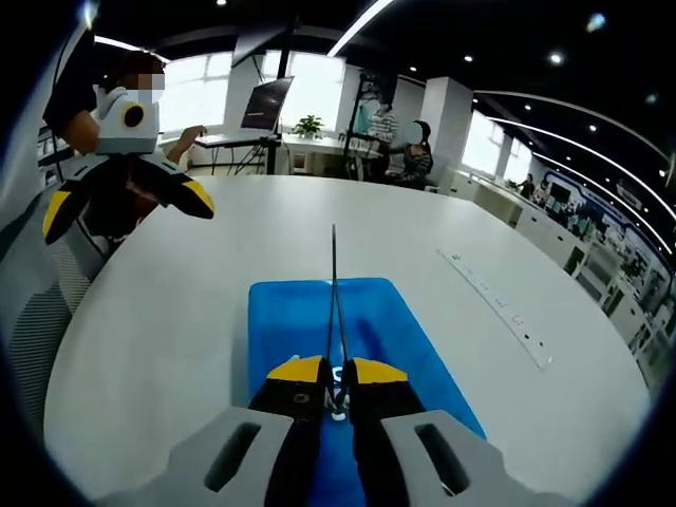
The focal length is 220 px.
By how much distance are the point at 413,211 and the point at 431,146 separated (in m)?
3.778

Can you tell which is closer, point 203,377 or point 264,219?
point 203,377

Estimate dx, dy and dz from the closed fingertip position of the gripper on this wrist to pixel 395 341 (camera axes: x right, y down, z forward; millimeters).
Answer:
(43, 9, 49)

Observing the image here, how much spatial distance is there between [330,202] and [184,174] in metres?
0.362

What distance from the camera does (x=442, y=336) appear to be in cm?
21.5

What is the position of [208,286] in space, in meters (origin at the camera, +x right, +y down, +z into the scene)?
(-0.147, 0.033, 0.219)

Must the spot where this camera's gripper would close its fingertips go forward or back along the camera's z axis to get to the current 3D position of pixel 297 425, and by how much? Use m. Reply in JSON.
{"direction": "back", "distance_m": 0.072}

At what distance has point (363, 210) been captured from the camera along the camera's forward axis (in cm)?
49.6

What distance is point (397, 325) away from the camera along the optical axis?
0.175 metres

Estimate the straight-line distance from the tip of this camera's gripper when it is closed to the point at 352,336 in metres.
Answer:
0.074

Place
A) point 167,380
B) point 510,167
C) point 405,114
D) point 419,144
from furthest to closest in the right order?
point 510,167 → point 405,114 → point 419,144 → point 167,380

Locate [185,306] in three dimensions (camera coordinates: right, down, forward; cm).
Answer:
(-15.9, 5.1, 18.7)

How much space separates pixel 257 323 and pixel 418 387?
131 mm

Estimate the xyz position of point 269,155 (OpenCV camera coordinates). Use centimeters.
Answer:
(-30.1, -44.2, 86.1)

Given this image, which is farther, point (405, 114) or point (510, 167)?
point (510, 167)

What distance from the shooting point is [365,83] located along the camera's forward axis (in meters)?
1.469

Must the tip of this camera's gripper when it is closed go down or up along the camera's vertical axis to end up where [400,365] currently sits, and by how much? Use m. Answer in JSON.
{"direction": "down", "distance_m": 0.027}

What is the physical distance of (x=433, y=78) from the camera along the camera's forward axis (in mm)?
3009

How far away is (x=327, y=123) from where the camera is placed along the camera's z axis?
12.138 ft

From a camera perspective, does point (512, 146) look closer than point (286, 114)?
No

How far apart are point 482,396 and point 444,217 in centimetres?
53.3

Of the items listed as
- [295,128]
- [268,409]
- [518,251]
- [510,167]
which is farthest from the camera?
[510,167]

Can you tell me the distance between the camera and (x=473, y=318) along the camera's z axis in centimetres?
24.4

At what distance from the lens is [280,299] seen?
17.3 cm

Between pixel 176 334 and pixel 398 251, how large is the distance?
0.329 metres

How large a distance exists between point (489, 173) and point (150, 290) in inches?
242.62

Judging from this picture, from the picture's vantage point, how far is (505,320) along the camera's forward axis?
24.4 centimetres
